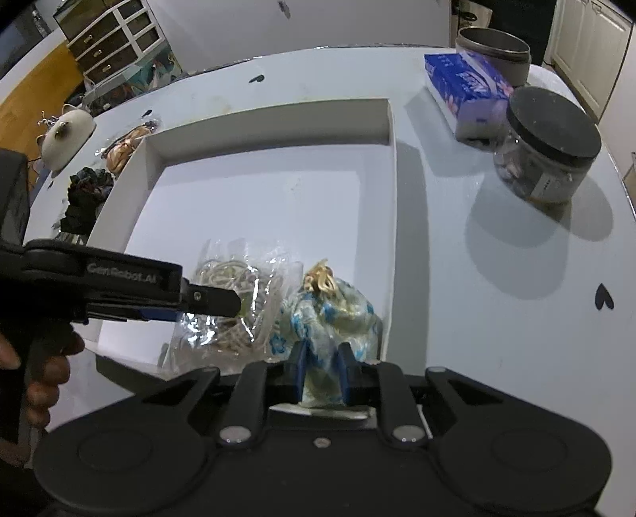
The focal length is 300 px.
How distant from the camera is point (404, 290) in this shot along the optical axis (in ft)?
0.732

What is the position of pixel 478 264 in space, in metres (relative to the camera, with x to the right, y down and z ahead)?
(0.126, -0.009, 0.218)

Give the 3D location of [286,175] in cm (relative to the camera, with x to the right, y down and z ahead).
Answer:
(-3.9, -10.4, 29.1)

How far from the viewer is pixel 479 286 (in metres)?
0.211

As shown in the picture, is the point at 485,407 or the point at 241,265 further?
the point at 241,265

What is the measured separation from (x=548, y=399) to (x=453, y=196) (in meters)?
0.195

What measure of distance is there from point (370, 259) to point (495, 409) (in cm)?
18.4

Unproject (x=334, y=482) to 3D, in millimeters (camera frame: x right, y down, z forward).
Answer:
(2, 36, 43)

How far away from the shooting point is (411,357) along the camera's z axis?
7.94 inches

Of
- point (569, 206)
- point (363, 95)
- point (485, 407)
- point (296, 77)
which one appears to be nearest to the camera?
point (485, 407)

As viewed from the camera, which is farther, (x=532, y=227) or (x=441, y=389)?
(x=532, y=227)

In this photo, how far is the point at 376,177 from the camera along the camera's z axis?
0.268 metres

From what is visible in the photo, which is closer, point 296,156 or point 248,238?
point 248,238

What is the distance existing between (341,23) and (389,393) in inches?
46.97

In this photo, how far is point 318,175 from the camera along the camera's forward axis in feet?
0.928

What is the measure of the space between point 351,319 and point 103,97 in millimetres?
1378

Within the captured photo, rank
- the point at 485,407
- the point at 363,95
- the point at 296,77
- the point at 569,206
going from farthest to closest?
the point at 296,77, the point at 363,95, the point at 569,206, the point at 485,407

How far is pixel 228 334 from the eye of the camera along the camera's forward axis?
19.6cm

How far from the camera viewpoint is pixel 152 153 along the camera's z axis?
1.102ft

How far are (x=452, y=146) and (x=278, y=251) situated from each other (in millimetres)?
210

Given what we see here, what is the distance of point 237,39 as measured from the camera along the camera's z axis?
2.900 ft

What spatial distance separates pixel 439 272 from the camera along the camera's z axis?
22.3cm

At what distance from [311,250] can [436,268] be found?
10.5cm
